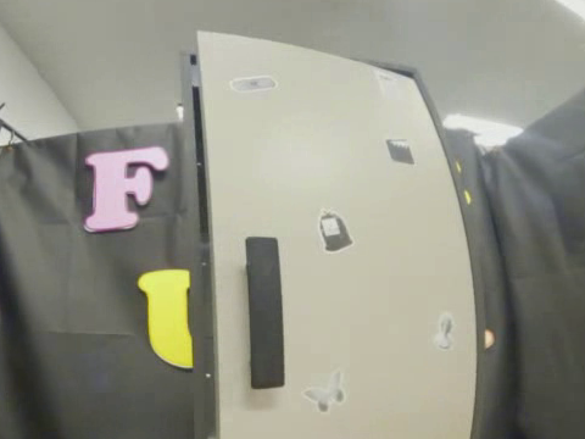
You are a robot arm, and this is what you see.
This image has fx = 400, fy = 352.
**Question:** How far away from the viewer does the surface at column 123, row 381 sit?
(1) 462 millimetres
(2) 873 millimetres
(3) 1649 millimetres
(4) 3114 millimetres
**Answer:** 2

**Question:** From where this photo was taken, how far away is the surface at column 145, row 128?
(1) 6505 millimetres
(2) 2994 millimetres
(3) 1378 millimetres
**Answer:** 3

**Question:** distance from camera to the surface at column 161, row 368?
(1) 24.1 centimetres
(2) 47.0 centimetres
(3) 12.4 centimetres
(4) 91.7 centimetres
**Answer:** 4

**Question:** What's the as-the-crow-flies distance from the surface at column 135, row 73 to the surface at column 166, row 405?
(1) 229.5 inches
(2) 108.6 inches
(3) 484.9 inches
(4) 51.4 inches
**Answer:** 2

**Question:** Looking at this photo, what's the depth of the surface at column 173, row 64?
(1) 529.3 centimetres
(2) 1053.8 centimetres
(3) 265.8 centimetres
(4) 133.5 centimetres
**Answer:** 3

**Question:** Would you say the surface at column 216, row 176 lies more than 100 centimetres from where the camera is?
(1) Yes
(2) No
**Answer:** 2

